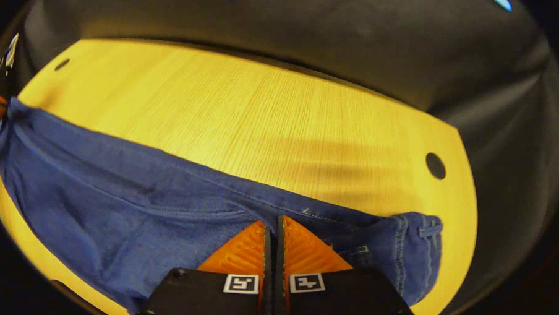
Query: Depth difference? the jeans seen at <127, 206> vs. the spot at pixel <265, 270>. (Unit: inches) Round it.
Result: 2
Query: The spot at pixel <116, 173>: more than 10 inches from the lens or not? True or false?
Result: false
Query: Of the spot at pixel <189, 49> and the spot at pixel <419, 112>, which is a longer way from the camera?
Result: spot at pixel <419, 112>
